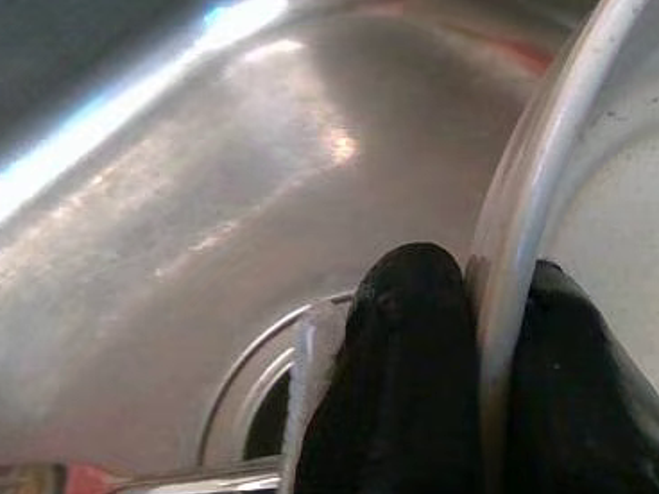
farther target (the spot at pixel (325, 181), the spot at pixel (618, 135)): The spot at pixel (325, 181).
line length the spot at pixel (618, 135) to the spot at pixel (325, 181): 17.3 cm.
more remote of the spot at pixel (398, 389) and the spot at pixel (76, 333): The spot at pixel (76, 333).
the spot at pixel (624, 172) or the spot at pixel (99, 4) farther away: The spot at pixel (99, 4).
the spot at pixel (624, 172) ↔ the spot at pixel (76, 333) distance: 21.5 cm.
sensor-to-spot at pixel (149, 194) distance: 29.5 cm.
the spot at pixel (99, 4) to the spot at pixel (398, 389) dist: 26.4 cm.
